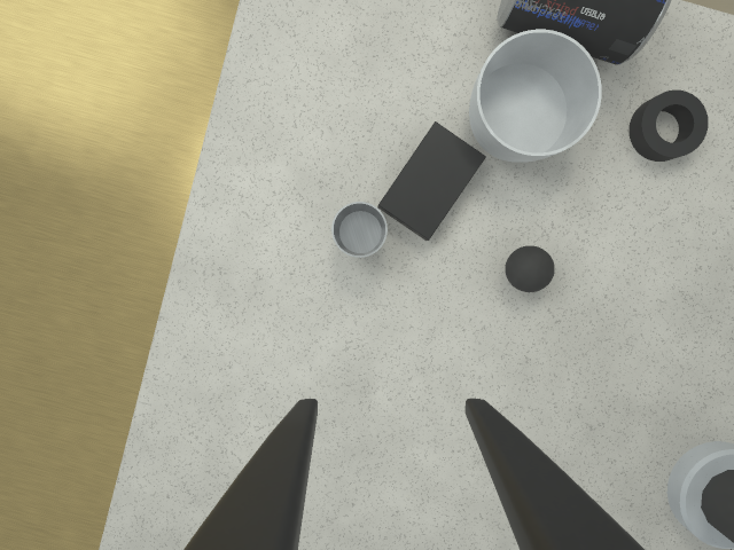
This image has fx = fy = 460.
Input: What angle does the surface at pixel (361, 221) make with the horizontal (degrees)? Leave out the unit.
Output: 0
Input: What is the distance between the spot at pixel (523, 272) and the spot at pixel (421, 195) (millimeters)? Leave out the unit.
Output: 105
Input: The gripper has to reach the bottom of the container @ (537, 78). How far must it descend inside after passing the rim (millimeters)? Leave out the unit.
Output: 46
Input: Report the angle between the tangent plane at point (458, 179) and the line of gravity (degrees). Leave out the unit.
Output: 90
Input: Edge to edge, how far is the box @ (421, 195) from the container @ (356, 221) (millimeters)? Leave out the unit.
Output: 5
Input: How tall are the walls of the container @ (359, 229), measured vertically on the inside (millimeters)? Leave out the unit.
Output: 44
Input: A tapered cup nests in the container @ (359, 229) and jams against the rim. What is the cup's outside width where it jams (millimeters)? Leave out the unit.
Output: 41
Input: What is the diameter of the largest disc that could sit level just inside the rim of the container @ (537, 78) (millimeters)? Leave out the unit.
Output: 90
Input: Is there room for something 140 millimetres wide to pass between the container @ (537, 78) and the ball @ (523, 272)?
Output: nope
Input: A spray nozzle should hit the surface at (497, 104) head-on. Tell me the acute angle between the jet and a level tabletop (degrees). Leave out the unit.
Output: 90
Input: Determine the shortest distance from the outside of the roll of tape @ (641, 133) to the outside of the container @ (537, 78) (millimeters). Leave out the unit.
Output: 54
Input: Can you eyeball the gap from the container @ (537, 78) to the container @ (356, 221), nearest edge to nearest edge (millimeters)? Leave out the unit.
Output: 102
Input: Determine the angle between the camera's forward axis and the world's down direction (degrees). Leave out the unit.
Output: 3
